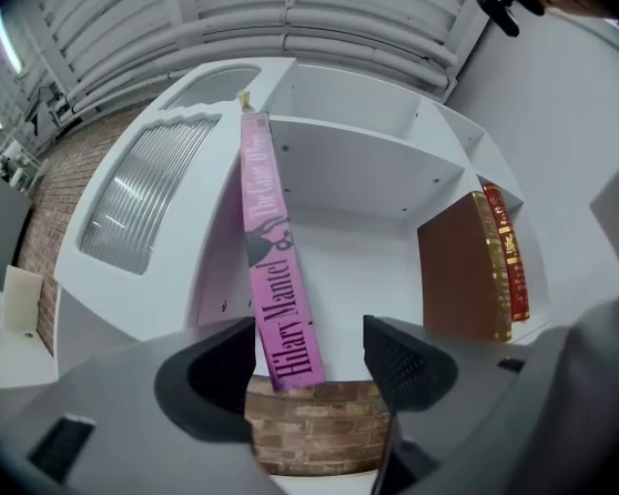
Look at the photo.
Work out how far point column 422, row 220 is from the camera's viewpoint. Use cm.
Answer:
38.5
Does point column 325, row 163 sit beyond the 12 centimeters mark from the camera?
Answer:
yes
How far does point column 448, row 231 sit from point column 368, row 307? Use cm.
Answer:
24.6
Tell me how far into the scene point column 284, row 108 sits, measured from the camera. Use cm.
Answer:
32.8
